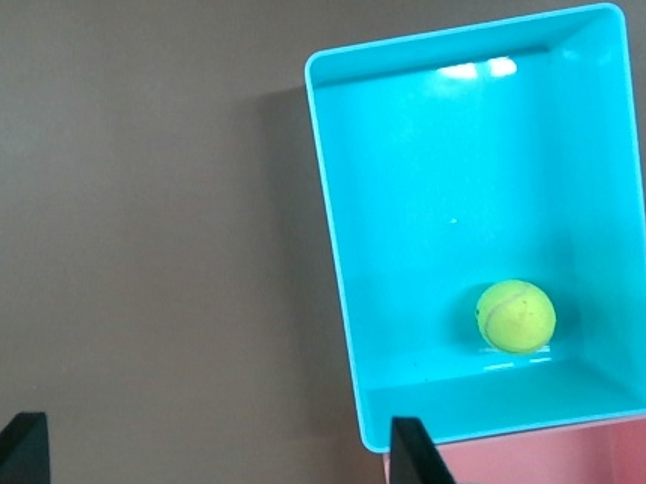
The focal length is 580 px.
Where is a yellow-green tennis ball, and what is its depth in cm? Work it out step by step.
Pixel: (516, 311)
Opposite edges: (476, 317), (555, 317)
Span in the image = 555 - 476 = 79 px
Physical span ≈ 6.4 cm
Depth = focal length * physical span / span in the image = 580 * 6.4 / 79 = 47.0 cm
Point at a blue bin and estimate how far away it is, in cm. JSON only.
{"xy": [478, 143], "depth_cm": 53.8}
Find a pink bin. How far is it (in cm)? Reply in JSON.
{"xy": [622, 471], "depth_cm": 55.6}
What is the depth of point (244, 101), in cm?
53.9
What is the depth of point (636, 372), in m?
0.477
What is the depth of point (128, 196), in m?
0.550
